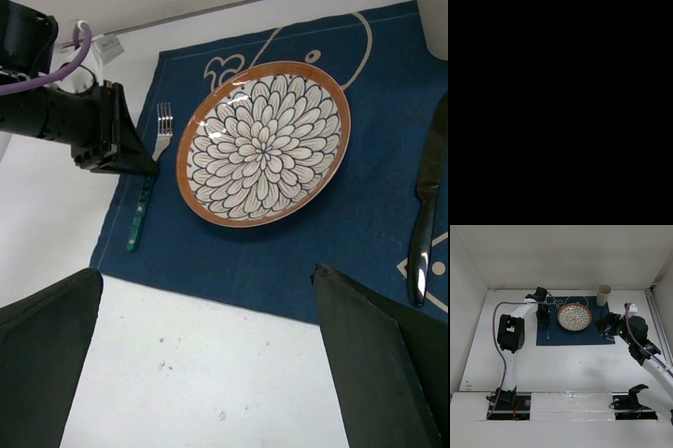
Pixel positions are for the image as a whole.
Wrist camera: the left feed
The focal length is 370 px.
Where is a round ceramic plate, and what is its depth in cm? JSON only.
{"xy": [264, 142], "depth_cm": 43.2}
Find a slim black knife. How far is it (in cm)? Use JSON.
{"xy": [428, 206], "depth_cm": 32.6}
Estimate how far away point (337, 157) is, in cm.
35.2
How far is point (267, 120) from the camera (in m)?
0.440
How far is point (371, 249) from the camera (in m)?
0.339
